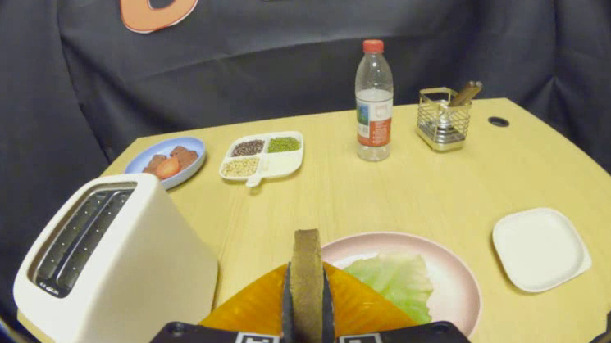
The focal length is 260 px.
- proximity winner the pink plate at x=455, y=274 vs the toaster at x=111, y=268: the toaster
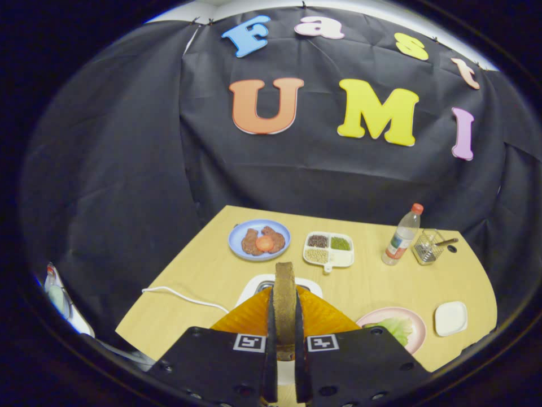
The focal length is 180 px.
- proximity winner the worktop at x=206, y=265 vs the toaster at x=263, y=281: the toaster
